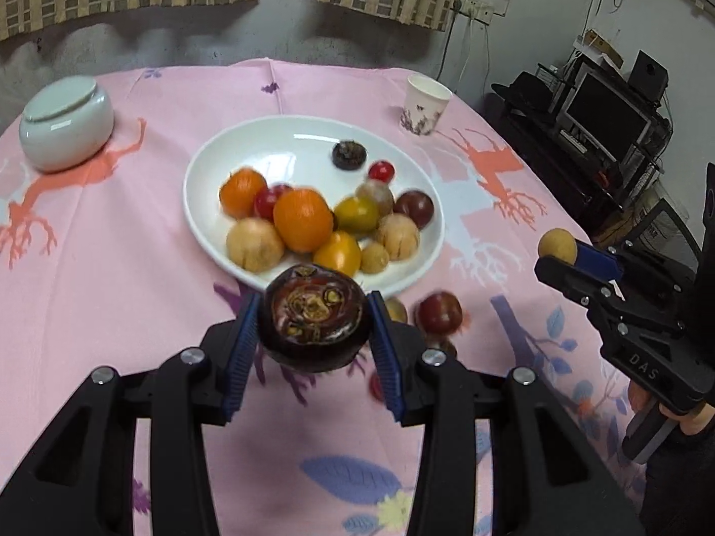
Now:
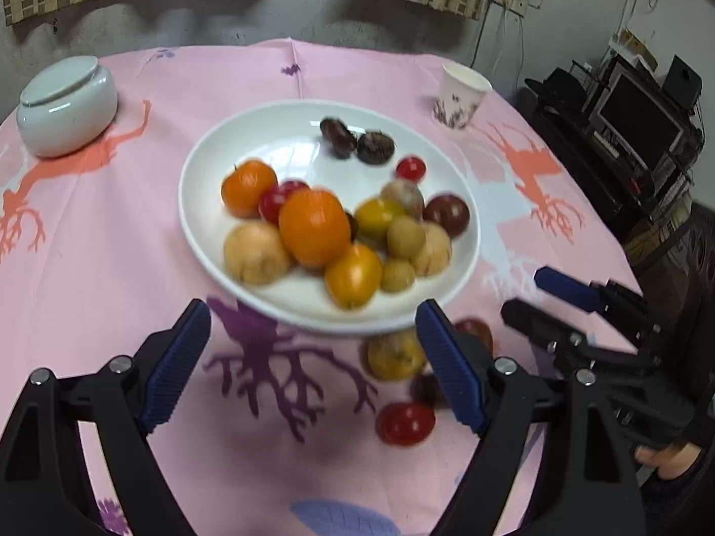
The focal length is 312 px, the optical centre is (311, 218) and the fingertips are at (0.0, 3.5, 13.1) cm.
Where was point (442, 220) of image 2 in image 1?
[410, 212]
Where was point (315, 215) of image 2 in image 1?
[305, 208]
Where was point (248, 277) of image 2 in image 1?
[249, 265]
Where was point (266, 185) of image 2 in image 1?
[259, 188]
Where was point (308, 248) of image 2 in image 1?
[300, 236]
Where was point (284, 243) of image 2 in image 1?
[279, 233]
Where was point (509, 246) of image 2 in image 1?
[473, 234]
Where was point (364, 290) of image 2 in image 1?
[347, 270]
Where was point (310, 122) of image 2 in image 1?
[292, 134]
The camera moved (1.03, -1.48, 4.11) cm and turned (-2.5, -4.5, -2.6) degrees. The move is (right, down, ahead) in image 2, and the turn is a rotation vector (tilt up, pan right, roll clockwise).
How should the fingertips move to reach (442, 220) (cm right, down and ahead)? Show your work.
Same point in image 1: (410, 212)
Lens distortion: small
Corrected for the turn = (410, 212) rotated by (2.5, 4.5, 2.6) degrees = (438, 203)
Shift in y = 203 - 220 = -17 px
Pixels from centre = 203 - 218 = -15 px
Depth = (focal length * move down - pixels from centre * move ahead) / shift = (312 * (-1.48) - (-15) * 4.11) / (-17) = (-461.76 - (-61.65)) / (-17) = -400.11 / (-17) = 23.5 cm
Right of the camera: about 10.5 cm
Down from the camera: about 0.2 cm
Offset = (right, down, depth) - fingertips = (10.5, 0.2, 23.5) - (0.0, 3.5, 13.1) = (10.5, -3.3, 10.4) cm
Between the fingers? no
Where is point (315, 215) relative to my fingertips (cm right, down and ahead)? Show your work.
Same point in image 1: (305, 208)
Lens distortion: small
Corrected for the turn = (305, 208) rotated by (2.5, 4.5, 2.6) degrees = (330, 195)
Shift in y = 195 - 215 = -20 px
Pixels from centre = 195 - 218 = -23 px
Depth = (focal length * move down - pixels from centre * move ahead) / shift = (312 * (-1.48) - (-23) * 4.11) / (-20) = (-461.76 - (-94.53)) / (-20) = -367.23 / (-20) = 18.4 cm
Right of the camera = (x - centre x) * depth / focal length = (315 - 311) * 18.4 / 312 = 0.2 cm
Down from the camera = (y - centre y) * depth / focal length = (215 - 218) * 18.4 / 312 = -0.2 cm
Offset = (right, down, depth) - fingertips = (0.2, -0.2, 18.4) - (0.0, 3.5, 13.1) = (0.2, -3.7, 5.3) cm
Between the fingers? no
